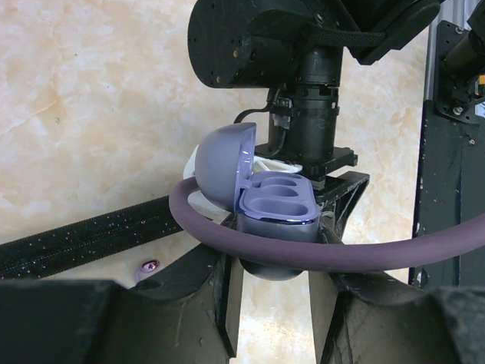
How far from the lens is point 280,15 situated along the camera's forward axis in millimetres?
180

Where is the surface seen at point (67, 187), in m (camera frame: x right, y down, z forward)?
(-0.177, 0.006, 0.354)

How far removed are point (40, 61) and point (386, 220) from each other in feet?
1.476

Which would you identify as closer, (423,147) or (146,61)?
(146,61)

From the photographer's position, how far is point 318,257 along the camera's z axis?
8.6cm

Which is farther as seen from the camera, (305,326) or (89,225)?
(305,326)

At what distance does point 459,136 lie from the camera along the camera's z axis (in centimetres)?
46.9

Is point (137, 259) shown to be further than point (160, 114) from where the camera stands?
No

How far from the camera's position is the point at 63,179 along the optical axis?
356mm

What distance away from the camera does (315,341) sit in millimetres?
88

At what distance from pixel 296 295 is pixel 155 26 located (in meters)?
0.375

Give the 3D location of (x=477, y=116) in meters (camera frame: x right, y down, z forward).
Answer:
(0.373, -0.104, 0.488)

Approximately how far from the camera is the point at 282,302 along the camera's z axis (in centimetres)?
35.2

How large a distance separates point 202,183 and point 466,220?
0.447m

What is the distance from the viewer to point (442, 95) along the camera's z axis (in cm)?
48.2

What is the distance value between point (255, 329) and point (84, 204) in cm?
21.5

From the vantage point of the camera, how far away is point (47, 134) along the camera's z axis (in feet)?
1.211
